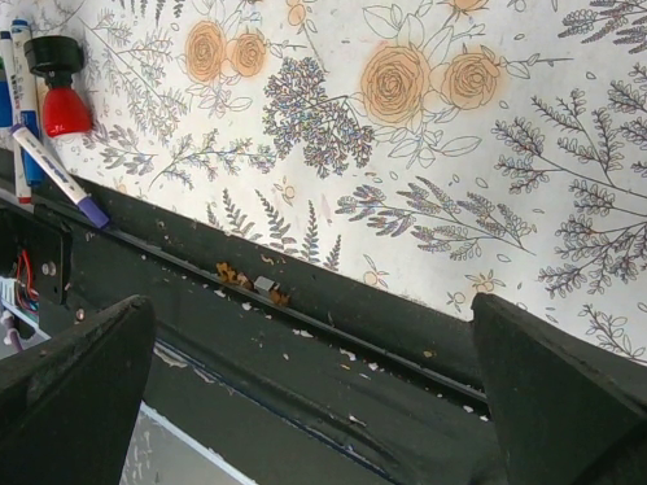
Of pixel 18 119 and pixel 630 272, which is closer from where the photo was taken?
pixel 630 272

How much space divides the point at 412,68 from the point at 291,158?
3.62 inches

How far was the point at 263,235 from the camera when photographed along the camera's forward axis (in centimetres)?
35.4

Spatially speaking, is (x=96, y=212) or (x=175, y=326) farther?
(x=96, y=212)

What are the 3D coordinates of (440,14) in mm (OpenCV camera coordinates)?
(56, -109, 268)

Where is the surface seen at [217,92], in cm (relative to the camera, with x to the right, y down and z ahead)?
(-7.0, -9.8, 36.6)

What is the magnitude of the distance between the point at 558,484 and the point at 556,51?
7.75 inches

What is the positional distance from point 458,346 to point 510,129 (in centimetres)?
11.2

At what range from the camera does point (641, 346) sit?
233mm

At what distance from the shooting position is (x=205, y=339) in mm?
400

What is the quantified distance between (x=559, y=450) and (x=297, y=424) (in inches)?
10.76

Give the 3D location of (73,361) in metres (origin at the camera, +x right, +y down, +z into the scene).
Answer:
(-0.045, 0.021, 0.100)

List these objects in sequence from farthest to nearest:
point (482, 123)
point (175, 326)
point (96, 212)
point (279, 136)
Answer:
point (96, 212), point (175, 326), point (279, 136), point (482, 123)

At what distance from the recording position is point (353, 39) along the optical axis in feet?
0.979

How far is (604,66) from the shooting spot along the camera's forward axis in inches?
9.02

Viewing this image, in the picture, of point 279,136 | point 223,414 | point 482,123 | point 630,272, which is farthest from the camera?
point 223,414

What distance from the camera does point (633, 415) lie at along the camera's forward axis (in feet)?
0.243

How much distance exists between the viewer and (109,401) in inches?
4.58

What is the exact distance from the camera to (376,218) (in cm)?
30.3

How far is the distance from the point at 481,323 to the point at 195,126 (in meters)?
0.290

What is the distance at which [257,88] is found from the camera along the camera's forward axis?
0.343m

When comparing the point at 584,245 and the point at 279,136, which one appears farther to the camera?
the point at 279,136

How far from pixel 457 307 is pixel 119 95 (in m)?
0.306
